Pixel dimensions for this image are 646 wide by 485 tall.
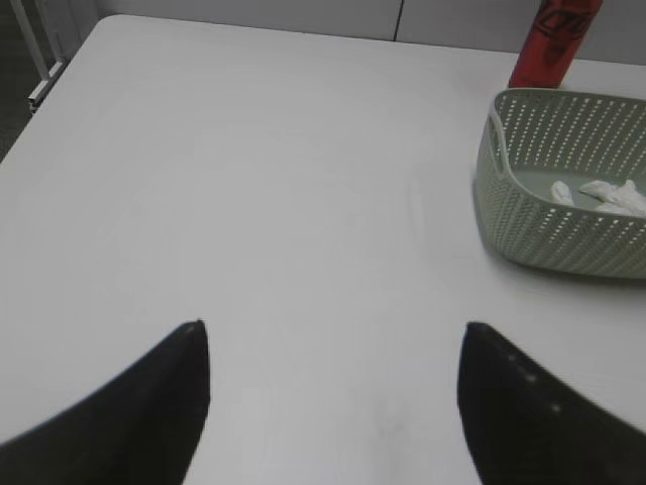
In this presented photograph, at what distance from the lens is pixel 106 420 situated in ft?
0.248

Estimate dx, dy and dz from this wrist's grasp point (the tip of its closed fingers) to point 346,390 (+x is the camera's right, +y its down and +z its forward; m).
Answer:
(0.012, 0.081, 0.229)

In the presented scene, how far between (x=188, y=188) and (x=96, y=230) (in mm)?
88

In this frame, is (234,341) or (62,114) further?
(62,114)

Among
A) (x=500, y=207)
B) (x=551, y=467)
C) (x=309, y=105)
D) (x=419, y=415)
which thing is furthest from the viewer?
(x=309, y=105)

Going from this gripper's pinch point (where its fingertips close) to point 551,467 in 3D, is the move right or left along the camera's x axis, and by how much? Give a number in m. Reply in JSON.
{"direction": "right", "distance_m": 0.031}

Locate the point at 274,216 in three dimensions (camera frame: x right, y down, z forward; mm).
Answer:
(-47, -11, 451)

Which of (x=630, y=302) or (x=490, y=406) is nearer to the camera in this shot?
(x=490, y=406)

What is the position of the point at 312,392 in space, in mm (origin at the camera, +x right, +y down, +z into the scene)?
(-10, 115, 347)

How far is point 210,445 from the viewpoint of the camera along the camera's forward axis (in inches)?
12.67

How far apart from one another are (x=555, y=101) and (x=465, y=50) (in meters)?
0.219

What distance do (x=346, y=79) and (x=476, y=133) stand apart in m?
0.169

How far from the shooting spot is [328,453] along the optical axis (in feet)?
1.056

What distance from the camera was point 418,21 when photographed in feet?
2.124

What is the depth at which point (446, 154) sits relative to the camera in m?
0.516

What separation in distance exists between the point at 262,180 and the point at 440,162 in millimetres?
182

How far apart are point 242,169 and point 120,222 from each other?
123 millimetres

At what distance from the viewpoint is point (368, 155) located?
1.674ft

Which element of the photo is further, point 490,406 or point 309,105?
point 309,105

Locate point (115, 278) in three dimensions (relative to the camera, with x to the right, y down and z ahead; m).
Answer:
(-0.169, 0.040, 0.401)

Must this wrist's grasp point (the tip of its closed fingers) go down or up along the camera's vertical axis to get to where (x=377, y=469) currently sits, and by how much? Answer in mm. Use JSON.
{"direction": "down", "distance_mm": 120}

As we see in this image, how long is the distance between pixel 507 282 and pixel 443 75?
1.000 feet

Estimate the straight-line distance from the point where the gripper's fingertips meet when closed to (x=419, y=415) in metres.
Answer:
0.247

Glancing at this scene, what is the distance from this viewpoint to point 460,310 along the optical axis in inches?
15.55

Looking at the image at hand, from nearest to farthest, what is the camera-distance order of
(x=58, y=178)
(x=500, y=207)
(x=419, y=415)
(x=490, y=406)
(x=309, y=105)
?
1. (x=490, y=406)
2. (x=419, y=415)
3. (x=500, y=207)
4. (x=58, y=178)
5. (x=309, y=105)

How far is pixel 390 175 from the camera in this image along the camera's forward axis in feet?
1.616

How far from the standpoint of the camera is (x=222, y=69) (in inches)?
23.61
